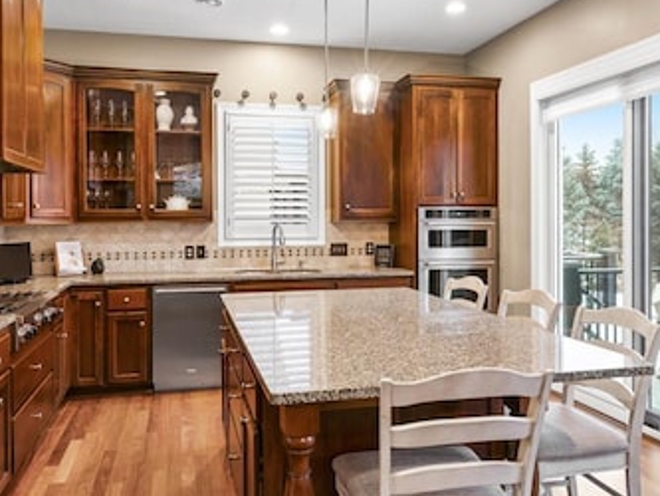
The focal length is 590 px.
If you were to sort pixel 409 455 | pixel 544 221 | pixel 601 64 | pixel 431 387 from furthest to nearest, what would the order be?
pixel 544 221
pixel 601 64
pixel 409 455
pixel 431 387

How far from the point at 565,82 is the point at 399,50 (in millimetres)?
1789

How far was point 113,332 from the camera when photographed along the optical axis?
14.6 ft

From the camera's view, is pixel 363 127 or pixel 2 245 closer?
pixel 2 245

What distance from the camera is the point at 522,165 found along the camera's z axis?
188 inches

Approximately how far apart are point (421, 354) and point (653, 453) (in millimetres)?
2289

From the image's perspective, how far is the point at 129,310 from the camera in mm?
4470

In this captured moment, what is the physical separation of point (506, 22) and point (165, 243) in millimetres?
3387

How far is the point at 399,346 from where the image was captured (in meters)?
2.10

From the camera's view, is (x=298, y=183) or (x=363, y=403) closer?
(x=363, y=403)

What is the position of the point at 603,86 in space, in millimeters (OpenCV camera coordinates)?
(1822, -1088, 3908)

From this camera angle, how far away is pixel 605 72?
3.75 meters

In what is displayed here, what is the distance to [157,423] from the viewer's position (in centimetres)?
392

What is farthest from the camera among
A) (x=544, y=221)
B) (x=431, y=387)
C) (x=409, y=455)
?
(x=544, y=221)

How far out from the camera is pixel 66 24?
4.63 metres

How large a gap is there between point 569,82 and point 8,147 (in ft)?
11.7

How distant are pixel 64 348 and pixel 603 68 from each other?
4082 millimetres

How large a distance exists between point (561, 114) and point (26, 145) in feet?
11.8

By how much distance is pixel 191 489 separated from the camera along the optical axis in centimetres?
300

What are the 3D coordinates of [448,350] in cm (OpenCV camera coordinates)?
(40, 34, 205)

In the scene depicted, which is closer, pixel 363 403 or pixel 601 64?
pixel 363 403

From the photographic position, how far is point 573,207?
447 centimetres

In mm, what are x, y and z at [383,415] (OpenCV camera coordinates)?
(129, 404, 1477)
